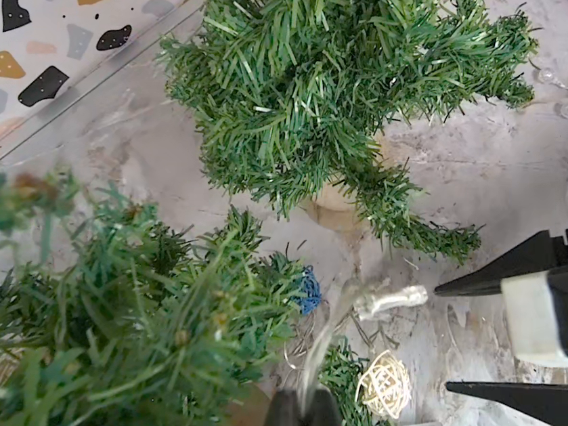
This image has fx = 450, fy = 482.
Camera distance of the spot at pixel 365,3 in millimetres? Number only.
212
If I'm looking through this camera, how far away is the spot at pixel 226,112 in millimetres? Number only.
244
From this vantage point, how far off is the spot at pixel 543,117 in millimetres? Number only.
474
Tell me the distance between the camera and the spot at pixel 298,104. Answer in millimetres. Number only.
240
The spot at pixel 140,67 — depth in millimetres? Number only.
547
